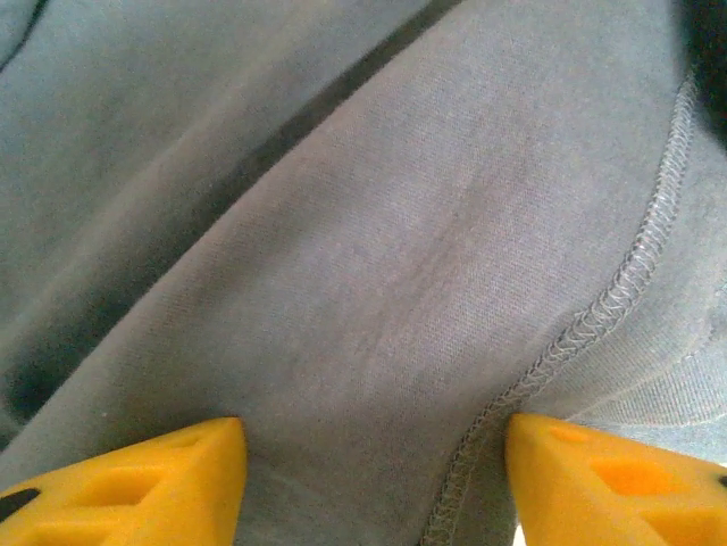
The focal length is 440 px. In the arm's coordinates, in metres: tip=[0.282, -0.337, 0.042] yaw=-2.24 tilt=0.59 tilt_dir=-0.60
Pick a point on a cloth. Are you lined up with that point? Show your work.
Cloth: pixel (489, 241)
Going straight down, the gripper lands at: (375, 435)
Offset right in the image: about 0.024 m
Offset up in the image: about 0.039 m
Image right, in the arm's axes = (cos(yaw), sin(yaw)) = (cos(-2.24), sin(-2.24)) = (-0.620, -0.784)
Image up, in the arm's axes = (-sin(yaw), cos(yaw)) = (0.784, -0.620)
Move = offset right * image right + offset up * image up = 0.024 * (-0.620, -0.784) + 0.039 * (0.784, -0.620) = (0.016, -0.043) m
Goal = tip + move = (0.282, -0.337) + (0.016, -0.043) = (0.298, -0.380) m
Length of the move = sqrt(0.016^2 + (-0.043)^2) = 0.046 m
Lined up (within 0.02 m)? 0.046 >= 0.02, so no
